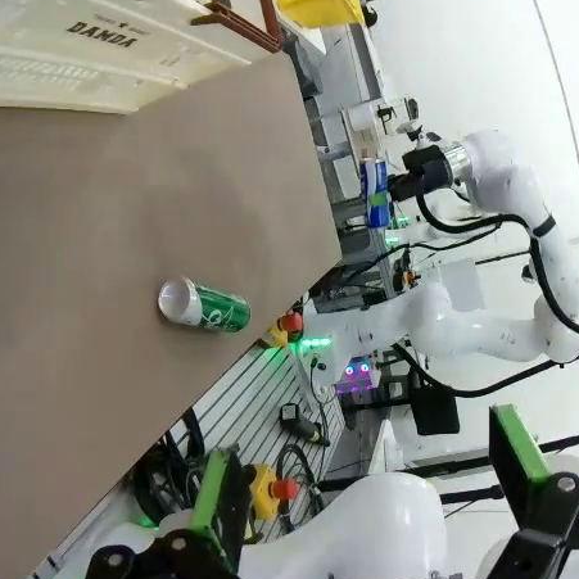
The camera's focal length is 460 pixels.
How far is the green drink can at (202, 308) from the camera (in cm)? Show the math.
Real size ≈ 4.5 cm
Endpoints: (197, 325), (210, 288)
Size in the image = √((210 − 197)² + (325 − 288)²) = 39 px
Depth = focal length × real size / size in the image = 460 × 4.5 / 39 = 53.1 cm
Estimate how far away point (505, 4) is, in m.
3.725
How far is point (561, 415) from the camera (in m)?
3.984
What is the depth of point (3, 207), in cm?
29.9
